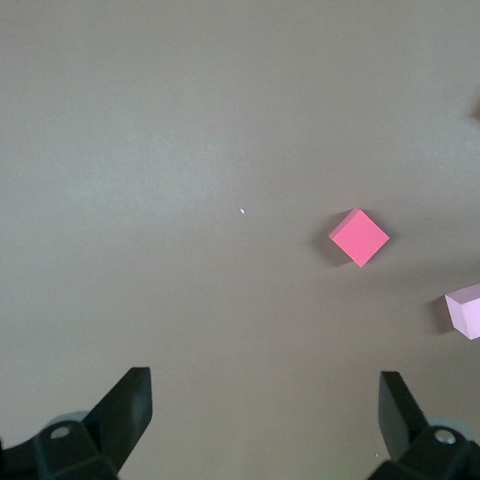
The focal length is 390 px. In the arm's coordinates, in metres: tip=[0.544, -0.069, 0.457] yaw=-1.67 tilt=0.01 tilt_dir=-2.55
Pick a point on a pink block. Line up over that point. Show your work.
Pink block: at (357, 234)
Spot straight below the gripper: (282, 256)
Error right in the image ≈ 0.109 m
Error up in the image ≈ 0.037 m
Image right, in the arm's axes = (cos(yaw), sin(yaw)) = (cos(-1.67), sin(-1.67)) = (-0.099, -0.995)
Image up, in the arm's axes = (-sin(yaw), cos(yaw)) = (0.995, -0.099)
Move = error right · image right + error up · image up = 0.109 · (-0.099, -0.995) + 0.037 · (0.995, -0.099) = (0.026, -0.112) m
Goal = tip + move = (0.544, -0.069) + (0.026, -0.112) = (0.570, -0.181) m
Length of the move = √(0.026² + (-0.112)²) = 0.115 m
Lined up before the move (within 0.02 m)? 0.115 ≥ 0.02, so no
